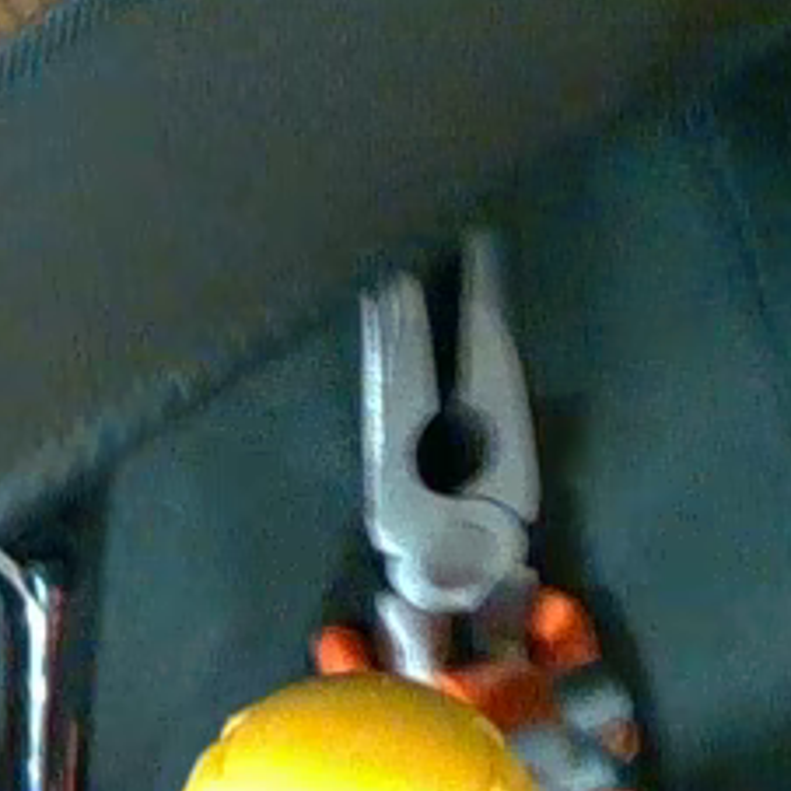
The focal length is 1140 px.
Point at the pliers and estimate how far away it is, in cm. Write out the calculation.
Location: (484, 631)
Endpoints: (313, 655), (548, 588)
Apparent span = sqrt((548 - 313)^2 + (655 - 588)^2) = 244 px
Real span ≈ 3.2 cm
Distance = focal length * real span / apparent span = 1140 * 3.2 / 244 = 15.0 cm
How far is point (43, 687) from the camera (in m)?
0.140
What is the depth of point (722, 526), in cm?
16.2
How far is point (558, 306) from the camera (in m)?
0.137
